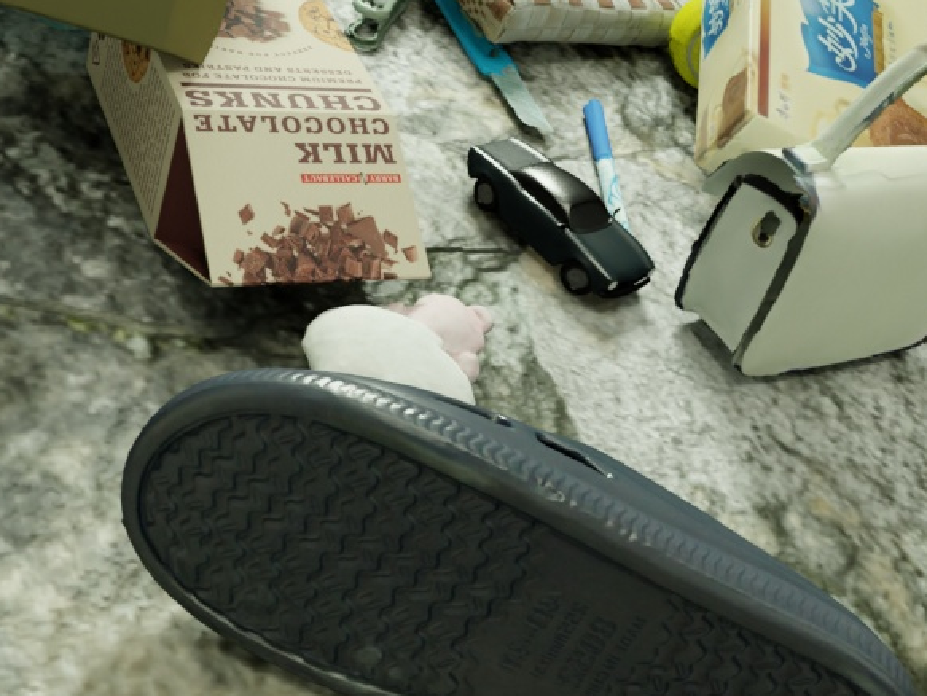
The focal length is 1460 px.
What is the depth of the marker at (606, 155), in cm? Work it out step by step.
Edge pixels: (589, 100), (617, 222)
Real size across the line of sight ≈ 6.8 cm
Apparent size = √((617 - 589)² + (222 - 100)²) = 125 px
Depth = focal length × real size / apparent size = 1460 × 6.8 / 125 = 79.4 cm
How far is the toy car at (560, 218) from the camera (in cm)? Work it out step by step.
Edge pixels: (480, 144), (635, 292)
Real size across the line of sight ≈ 10.6 cm
Apparent size = √((635 - 480)² + (292 - 144)²) = 214 px
Depth = focal length × real size / apparent size = 1460 × 10.6 / 214 = 72.3 cm
